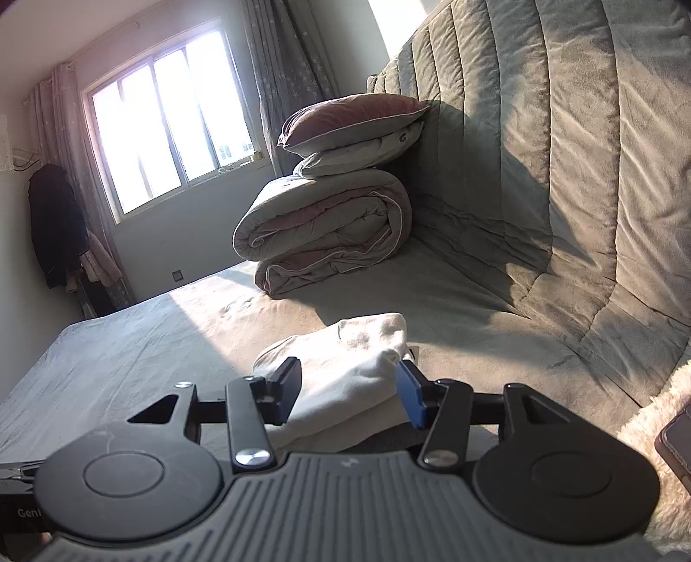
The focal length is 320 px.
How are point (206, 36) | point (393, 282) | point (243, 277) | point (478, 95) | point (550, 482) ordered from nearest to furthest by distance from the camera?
point (550, 482) < point (478, 95) < point (393, 282) < point (243, 277) < point (206, 36)

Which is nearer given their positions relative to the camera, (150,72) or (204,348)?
(204,348)

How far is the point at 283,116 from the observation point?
2013 millimetres

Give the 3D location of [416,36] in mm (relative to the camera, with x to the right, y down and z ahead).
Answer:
(205, -742, 727)

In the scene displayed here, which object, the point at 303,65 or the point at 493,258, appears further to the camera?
the point at 303,65

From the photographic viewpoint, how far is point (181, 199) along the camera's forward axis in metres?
2.234

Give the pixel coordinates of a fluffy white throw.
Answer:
(665, 415)

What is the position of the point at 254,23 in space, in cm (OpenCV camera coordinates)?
(-68.7, -193.8, 170.1)

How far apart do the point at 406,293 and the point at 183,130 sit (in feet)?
8.053

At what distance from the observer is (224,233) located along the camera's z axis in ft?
7.853

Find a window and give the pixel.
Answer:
[173,126]

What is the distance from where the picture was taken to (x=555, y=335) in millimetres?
381

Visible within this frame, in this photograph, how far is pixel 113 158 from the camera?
2.074m

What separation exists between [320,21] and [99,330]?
2.493m

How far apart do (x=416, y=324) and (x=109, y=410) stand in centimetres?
73.6

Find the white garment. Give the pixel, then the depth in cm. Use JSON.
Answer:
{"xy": [359, 368], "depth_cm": 26.0}

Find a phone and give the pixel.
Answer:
[678,441]

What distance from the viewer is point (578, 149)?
1.084 feet

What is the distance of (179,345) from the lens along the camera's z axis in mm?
804

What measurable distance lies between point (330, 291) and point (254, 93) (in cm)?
200.3

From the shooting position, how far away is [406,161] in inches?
38.03
